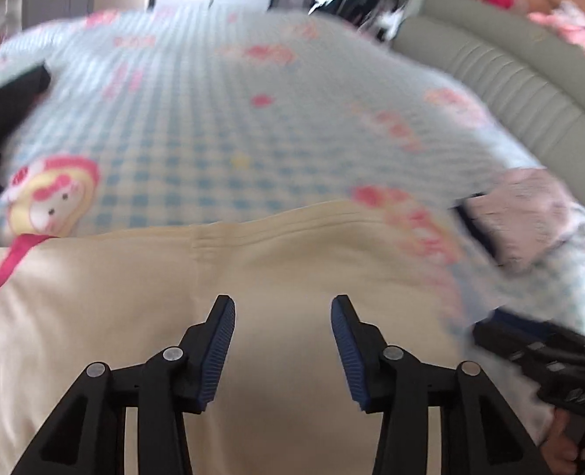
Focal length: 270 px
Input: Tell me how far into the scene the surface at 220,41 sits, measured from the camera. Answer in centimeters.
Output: 57.0 cm
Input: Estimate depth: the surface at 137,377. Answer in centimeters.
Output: 6.4 cm
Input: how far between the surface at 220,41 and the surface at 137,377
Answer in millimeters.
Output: 777 mm
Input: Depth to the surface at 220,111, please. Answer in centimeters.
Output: 33.3 cm
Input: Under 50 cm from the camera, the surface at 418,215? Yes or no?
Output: Yes
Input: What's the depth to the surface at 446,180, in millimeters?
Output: 398 mm
